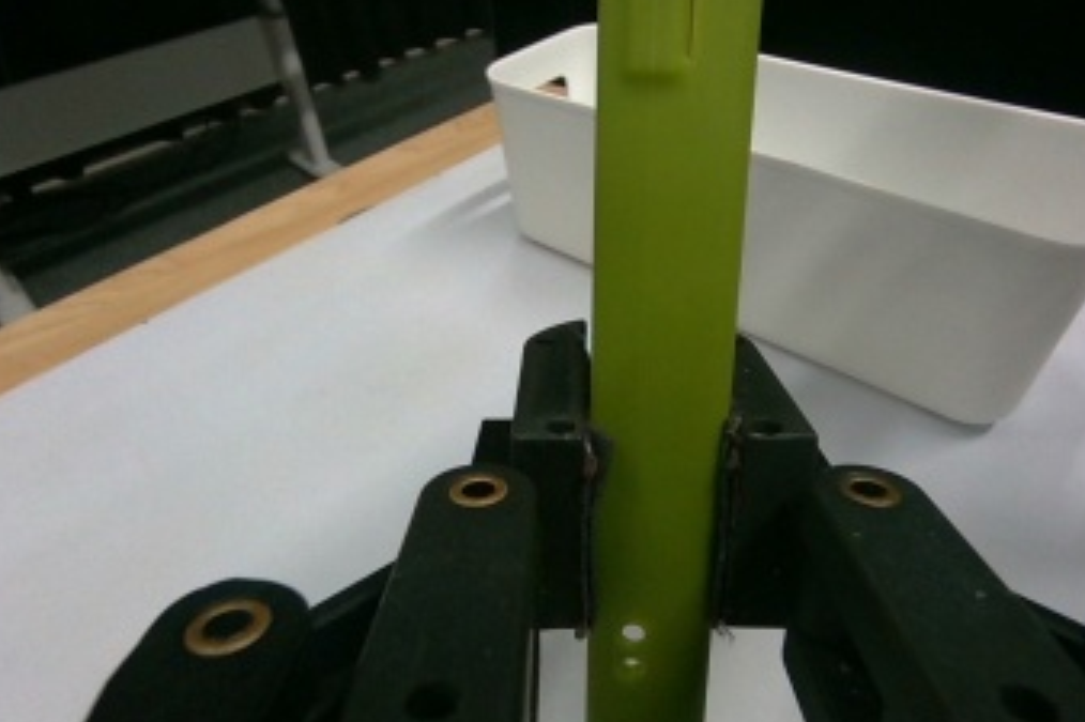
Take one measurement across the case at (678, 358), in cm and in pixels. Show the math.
Physical size ≈ 1.6 cm
Endpoints: (595, 357), (733, 360)
Size in pixels = sqrt((733 - 595)^2 + (360 - 357)^2) = 138 px
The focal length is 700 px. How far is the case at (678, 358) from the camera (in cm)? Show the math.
Depth = focal length * physical size / size in pixels = 700 * 1.6 / 138 = 8.1 cm
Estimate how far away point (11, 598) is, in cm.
24.7
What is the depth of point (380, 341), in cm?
34.1
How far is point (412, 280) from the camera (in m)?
0.378
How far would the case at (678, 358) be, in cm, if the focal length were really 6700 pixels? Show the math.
Depth = focal length * physical size / size in pixels = 6700 * 1.6 / 138 = 77.7 cm
